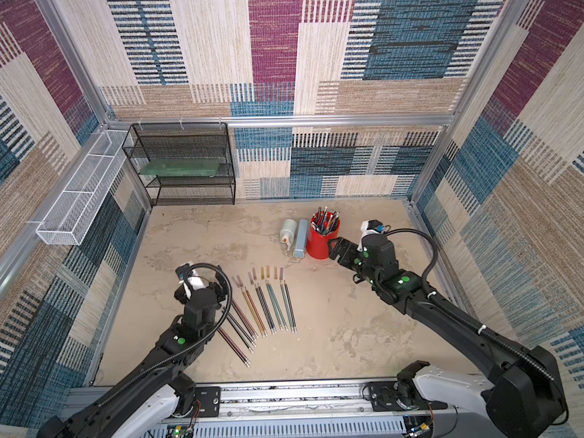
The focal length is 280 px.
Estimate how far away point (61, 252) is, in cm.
75.3
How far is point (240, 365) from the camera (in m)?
0.811
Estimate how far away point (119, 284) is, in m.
1.034
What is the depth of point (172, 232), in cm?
113.9
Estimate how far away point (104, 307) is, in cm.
93.9
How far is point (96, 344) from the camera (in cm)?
90.0
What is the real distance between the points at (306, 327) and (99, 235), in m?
0.741
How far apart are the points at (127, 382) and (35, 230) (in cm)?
41.3
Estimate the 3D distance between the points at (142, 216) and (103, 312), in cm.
45.4
